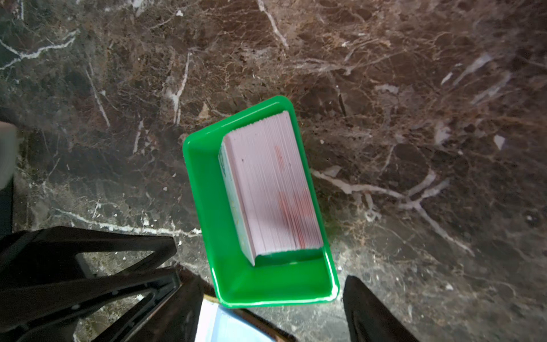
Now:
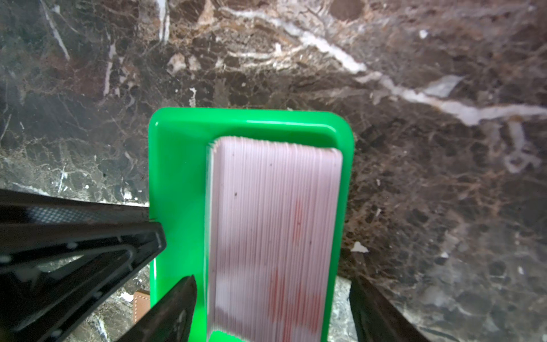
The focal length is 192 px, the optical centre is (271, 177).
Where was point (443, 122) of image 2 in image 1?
[334, 190]
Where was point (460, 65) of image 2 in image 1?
[340, 160]
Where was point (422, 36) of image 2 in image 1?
[321, 142]
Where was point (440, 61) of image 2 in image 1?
[331, 157]
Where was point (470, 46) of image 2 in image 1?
[344, 151]
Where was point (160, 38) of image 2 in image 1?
[174, 122]
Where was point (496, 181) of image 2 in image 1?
[362, 225]
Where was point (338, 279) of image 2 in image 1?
hidden
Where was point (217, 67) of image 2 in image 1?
hidden
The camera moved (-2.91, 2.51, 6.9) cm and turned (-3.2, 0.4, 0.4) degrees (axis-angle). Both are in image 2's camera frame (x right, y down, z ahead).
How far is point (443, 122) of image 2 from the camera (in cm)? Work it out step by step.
In image 1: (334, 190)
Lens distortion: small
With the camera's turn undone = (334, 190) rotated by (3.2, -0.4, -0.4) degrees = (332, 179)
Parallax in x = 332 - 443 = -111 px
Pixels from centre = 332 - 271 = 61 px
Depth = (focal length * move right - pixels from centre * move ahead) / parallax = (192 * (-2.91) - 61 * 6.9) / (-111) = (-558.72 - 420.9) / (-111) = -979.62 / (-111) = 8.8 cm
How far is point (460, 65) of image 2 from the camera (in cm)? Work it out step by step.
In image 1: (340, 160)
Lens distortion: small, but non-square pixels can throw off triangulation
Estimated depth ≈ 8.5 cm
